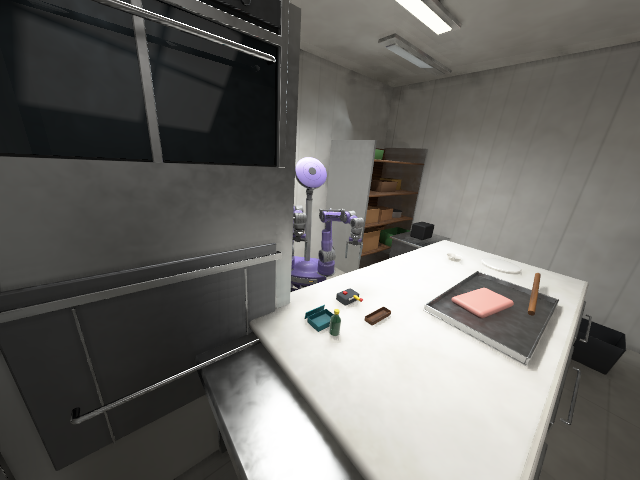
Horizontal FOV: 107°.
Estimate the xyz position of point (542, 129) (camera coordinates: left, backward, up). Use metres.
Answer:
(-2.659, -2.853, 1.320)

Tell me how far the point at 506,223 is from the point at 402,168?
1794 mm

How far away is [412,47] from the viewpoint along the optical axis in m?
2.66

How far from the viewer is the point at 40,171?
68.3cm

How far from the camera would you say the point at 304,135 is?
338.4 cm

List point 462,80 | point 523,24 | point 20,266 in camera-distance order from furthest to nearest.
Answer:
1. point 462,80
2. point 523,24
3. point 20,266

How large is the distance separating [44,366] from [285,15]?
153.4cm

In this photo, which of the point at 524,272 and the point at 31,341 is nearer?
the point at 31,341

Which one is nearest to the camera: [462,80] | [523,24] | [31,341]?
[31,341]

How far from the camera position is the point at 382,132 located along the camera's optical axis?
172.69 inches

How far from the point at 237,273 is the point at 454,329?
4.015 feet

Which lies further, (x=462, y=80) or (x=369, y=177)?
(x=462, y=80)

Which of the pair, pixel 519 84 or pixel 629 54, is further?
pixel 519 84

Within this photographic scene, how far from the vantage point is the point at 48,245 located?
0.74m

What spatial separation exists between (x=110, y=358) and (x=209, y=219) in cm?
64.6

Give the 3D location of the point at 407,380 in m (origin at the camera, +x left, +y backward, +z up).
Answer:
(-0.369, -1.007, -0.593)

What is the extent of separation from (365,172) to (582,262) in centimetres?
273.4

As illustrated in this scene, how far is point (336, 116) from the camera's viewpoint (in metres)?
3.63

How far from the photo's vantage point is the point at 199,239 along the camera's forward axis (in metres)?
1.02

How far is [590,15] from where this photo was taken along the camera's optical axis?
6.423ft

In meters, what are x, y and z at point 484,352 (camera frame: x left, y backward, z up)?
(-0.824, -1.196, -0.563)

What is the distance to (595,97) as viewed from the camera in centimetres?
251.1

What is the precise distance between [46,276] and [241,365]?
2.533 ft
